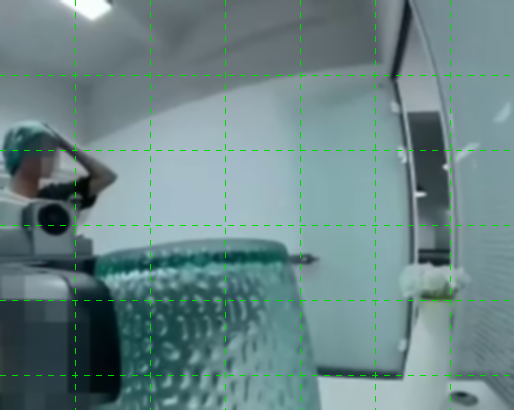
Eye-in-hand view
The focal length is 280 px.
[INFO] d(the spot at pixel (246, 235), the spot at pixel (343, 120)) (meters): 1.17
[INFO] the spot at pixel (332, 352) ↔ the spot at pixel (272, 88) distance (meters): 2.21
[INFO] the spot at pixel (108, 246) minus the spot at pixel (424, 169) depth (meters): 0.52
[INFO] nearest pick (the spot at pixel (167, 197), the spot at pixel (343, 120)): spot at pixel (343, 120)
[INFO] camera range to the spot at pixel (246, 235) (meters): 2.36
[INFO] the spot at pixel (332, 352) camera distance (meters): 2.04
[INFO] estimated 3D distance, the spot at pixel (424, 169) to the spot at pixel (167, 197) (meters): 2.19
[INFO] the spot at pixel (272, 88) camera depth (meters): 2.47
